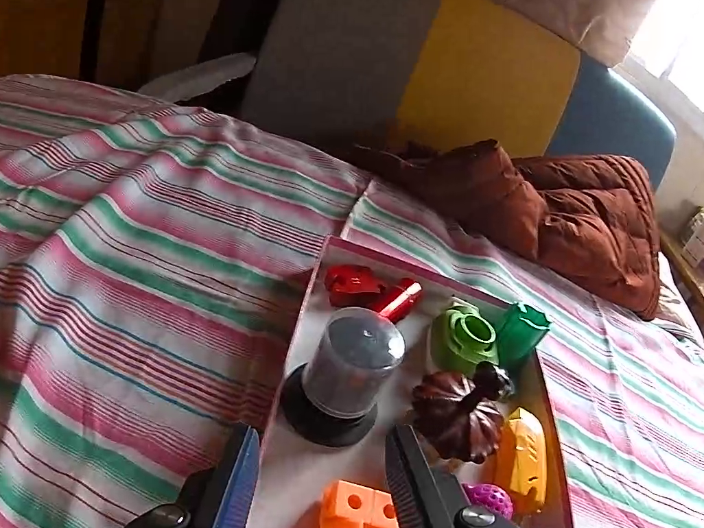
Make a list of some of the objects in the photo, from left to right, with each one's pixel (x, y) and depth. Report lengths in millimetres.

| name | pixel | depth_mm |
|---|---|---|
| red plastic toy | [346, 285] | 314 |
| clear plastic jar | [358, 350] | 204 |
| red plastic toy | [397, 301] | 305 |
| brown pumpkin-shaped object | [458, 415] | 225 |
| purple ball | [492, 497] | 185 |
| yellow plastic toy | [520, 465] | 228 |
| green plastic cup | [523, 328] | 286 |
| brown puffer jacket | [590, 220] | 522 |

